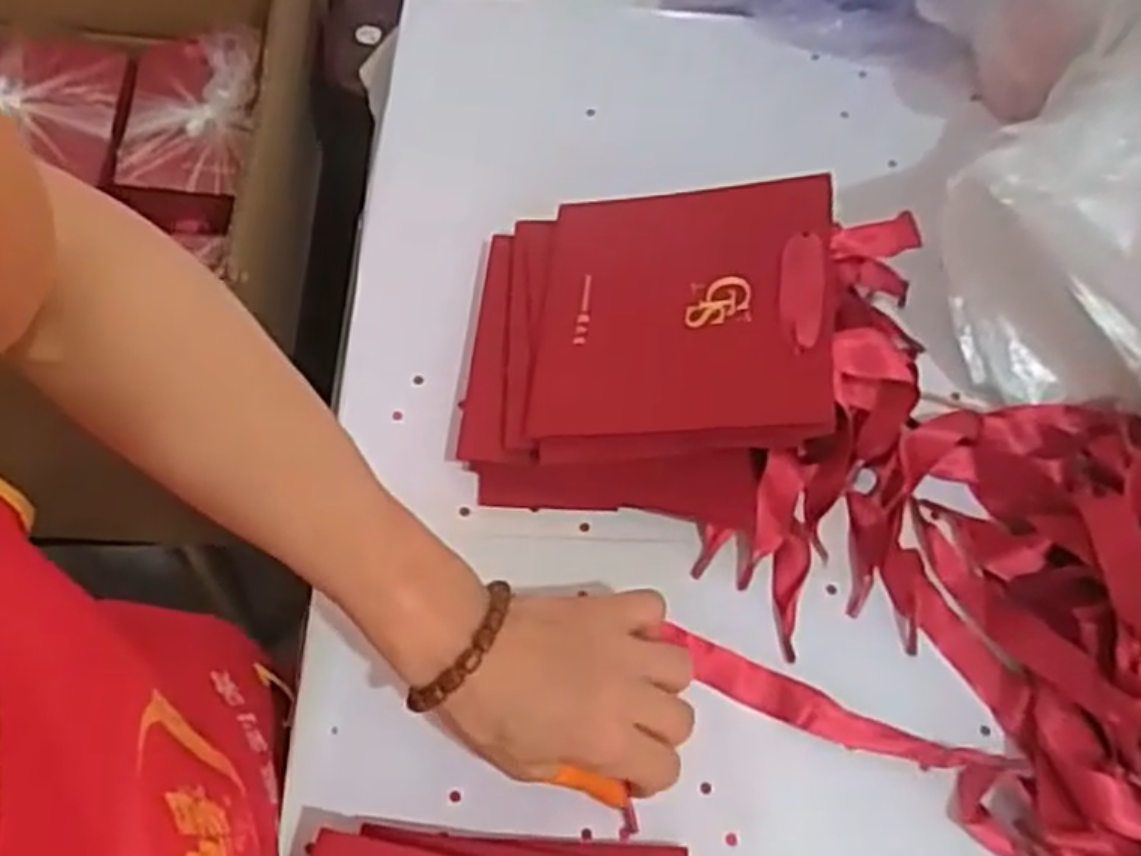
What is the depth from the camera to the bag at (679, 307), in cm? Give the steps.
Opposite edges: (542, 307), (832, 307)
Actual size parallel to the image plane ≈ 13.9 cm
Size in the image = 832 - 542 = 290 px
Focal length ≈ 1000 px
Depth = focal length * actual size / size in the image = 1000 * 13.9 / 290 = 47.9 cm
